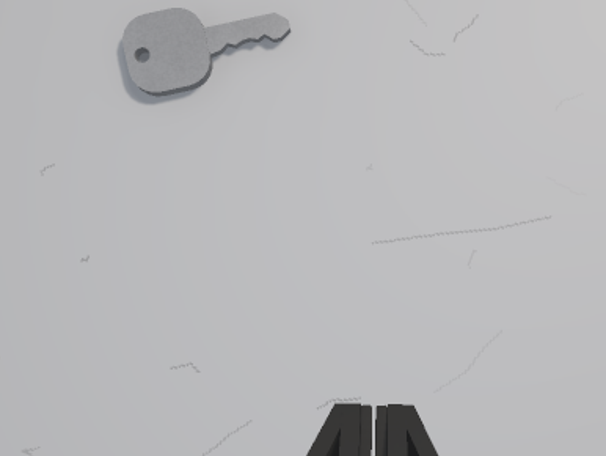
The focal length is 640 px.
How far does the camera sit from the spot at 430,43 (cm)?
approx. 17.2 centimeters
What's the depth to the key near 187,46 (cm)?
approx. 17.3 centimeters
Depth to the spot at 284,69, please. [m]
approx. 0.174 meters
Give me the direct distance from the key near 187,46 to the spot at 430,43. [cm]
approx. 6.4 centimeters
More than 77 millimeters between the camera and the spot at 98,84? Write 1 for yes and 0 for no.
1
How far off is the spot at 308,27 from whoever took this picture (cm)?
approx. 17.5 centimeters
